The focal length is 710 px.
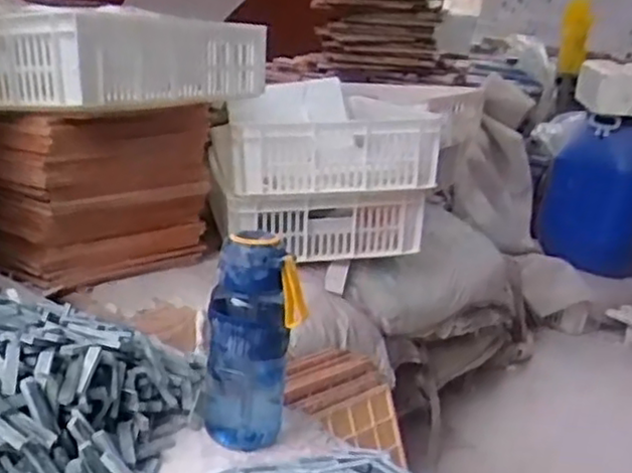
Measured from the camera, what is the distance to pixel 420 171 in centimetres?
136.6

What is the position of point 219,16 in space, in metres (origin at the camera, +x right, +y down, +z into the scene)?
(-0.181, -0.407, 1.344)

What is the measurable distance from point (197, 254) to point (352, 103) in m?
0.746

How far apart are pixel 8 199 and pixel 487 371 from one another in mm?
1241

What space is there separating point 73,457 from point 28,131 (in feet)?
2.113

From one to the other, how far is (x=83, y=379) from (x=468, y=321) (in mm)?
1144

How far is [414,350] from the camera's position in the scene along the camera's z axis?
1512 millimetres

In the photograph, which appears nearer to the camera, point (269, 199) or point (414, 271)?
point (269, 199)

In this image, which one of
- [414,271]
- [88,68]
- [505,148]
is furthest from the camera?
[505,148]

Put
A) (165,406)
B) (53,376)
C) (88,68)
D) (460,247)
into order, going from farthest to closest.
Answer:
1. (460,247)
2. (88,68)
3. (165,406)
4. (53,376)

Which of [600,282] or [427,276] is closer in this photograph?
[427,276]

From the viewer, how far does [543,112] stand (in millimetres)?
2759

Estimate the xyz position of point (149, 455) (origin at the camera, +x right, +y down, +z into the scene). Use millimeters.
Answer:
(-161, 213, 662)

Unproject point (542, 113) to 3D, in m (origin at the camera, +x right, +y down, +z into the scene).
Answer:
(0.828, -0.448, 2.765)

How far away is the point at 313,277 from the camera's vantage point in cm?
137.7

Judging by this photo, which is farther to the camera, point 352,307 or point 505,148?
point 505,148

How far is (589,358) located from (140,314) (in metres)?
1.383

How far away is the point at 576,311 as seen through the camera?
6.890 ft

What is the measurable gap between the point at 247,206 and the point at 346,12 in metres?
1.283

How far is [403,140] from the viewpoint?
4.541 feet

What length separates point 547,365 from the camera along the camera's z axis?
1944mm

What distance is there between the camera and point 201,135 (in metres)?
1.283

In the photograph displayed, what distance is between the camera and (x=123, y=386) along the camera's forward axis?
693 mm
